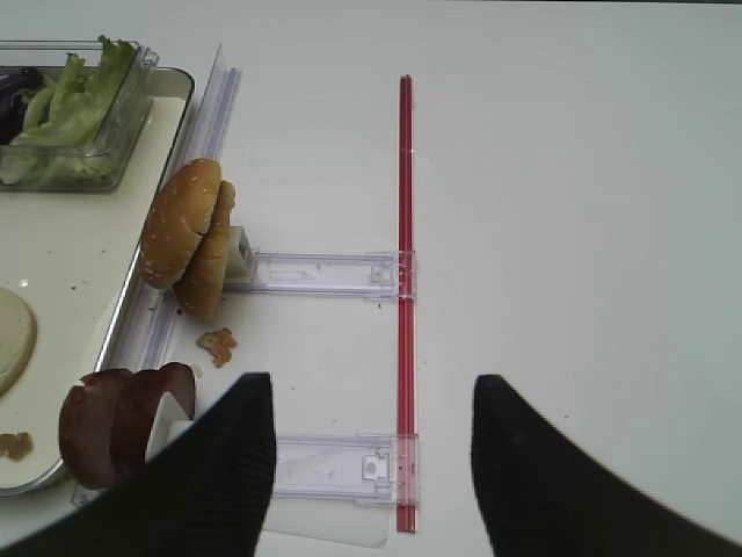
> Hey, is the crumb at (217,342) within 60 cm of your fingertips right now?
yes
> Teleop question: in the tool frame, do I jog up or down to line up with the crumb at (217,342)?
down
